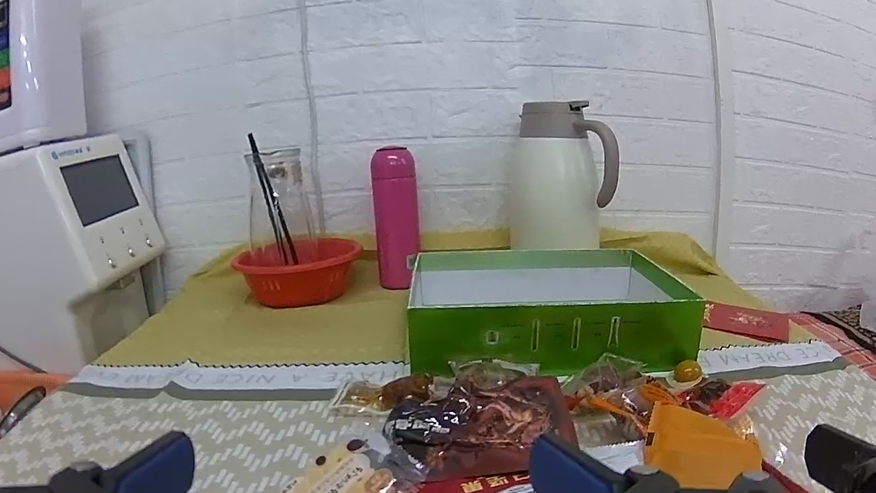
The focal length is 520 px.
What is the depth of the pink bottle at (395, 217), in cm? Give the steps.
True size ≈ 6.4 cm
Endpoints: (374, 219), (419, 216)
Apparent size = √((419 - 374)² + (219 - 216)²) = 45 px
Distance from the camera = focal length × true size / apparent size = 520 × 6.4 / 45 = 74.0 cm
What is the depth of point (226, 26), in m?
0.725
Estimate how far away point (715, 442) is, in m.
0.263
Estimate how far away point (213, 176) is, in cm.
81.3
